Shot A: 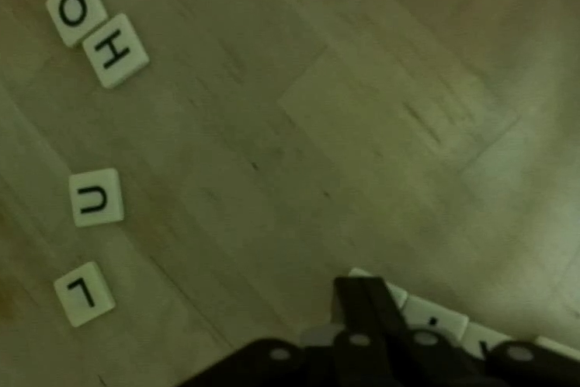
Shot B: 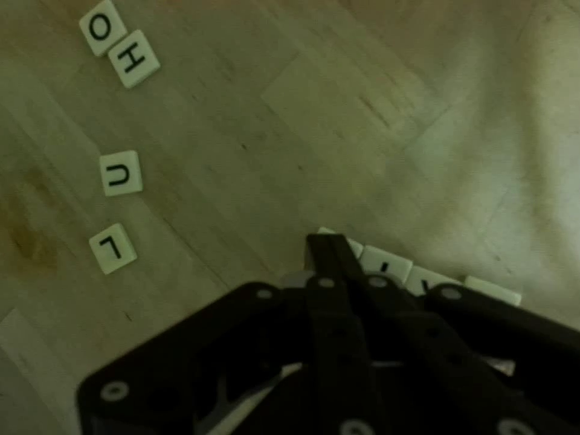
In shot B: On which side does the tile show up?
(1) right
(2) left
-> 2
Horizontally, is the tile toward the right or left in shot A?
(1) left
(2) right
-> 1
